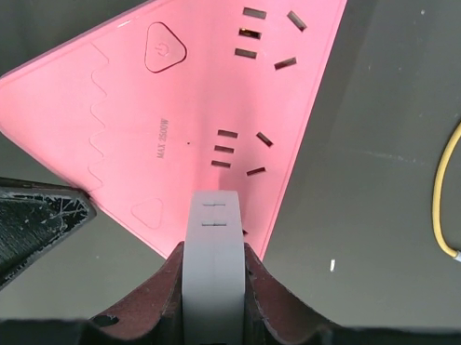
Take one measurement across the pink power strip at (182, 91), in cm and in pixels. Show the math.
Real size ≈ 9.2 cm
Endpoints: (53, 49), (303, 130)
Size in pixels = √((303 − 53)² + (130 − 49)²) = 263 px
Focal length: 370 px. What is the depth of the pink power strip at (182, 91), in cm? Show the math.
Distance from the camera = focal length × real size / size in pixels = 370 × 9.2 / 263 = 12.9 cm
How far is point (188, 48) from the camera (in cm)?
12.2
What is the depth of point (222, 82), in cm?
12.7
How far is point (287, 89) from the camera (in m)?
0.129
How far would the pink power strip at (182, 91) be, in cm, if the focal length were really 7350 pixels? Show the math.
Distance from the camera = focal length × real size / size in pixels = 7350 × 9.2 / 263 = 257.1 cm
